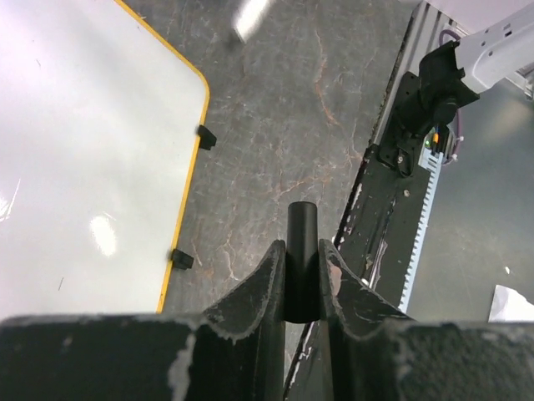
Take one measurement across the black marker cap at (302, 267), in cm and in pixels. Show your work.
Actual span: about 4.2 cm
Edges: (302, 201), (302, 322)
Span in pixels = 322 - 201 = 121 px
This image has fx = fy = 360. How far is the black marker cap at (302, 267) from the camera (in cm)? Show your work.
Distance from the camera = focal length * actual span / span in pixels = 360 * 4.2 / 121 = 12.5 cm
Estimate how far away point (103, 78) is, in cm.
33.8
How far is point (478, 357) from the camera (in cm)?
3.2
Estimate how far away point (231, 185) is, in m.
0.47
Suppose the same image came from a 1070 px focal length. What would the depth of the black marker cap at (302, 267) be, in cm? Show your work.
Distance from the camera = focal length * actual span / span in pixels = 1070 * 4.2 / 121 = 37.1 cm
